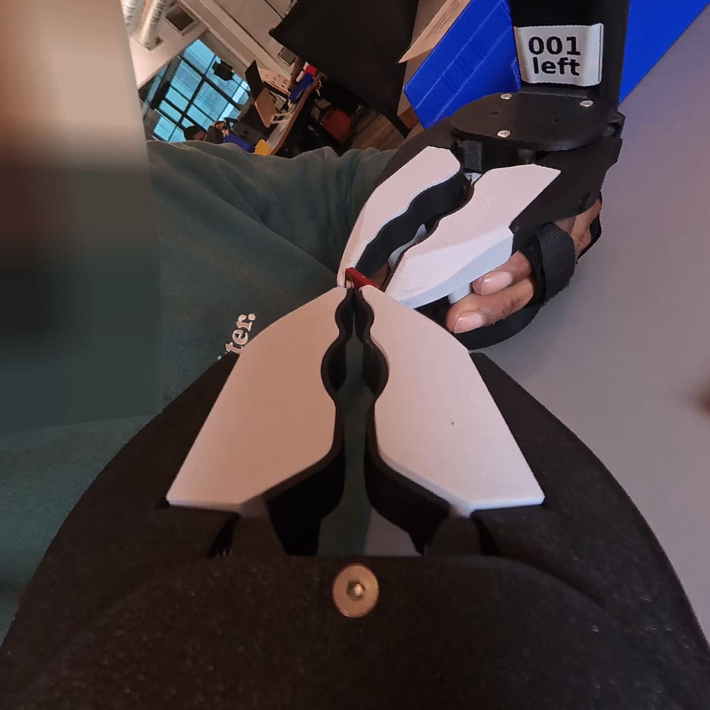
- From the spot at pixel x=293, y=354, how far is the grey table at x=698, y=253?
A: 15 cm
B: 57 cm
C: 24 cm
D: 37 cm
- C
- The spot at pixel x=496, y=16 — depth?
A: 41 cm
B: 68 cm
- A
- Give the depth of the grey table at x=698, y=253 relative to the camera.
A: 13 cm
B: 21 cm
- B
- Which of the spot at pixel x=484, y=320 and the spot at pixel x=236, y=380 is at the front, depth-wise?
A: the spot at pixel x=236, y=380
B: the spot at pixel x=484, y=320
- A
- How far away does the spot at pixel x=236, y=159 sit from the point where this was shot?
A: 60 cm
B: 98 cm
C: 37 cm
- C
